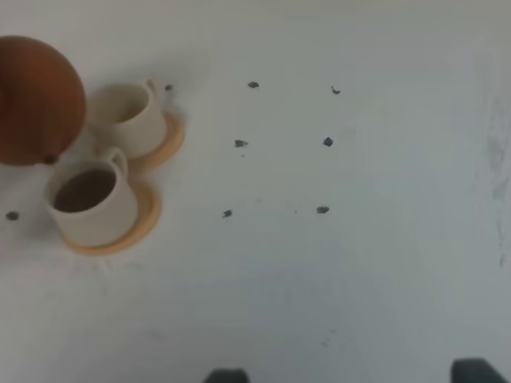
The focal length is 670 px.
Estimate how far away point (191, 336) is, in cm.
42.6
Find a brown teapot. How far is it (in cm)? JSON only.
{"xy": [23, 93], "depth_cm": 40.2}
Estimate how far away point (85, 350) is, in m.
0.432
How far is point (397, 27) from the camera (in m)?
0.610
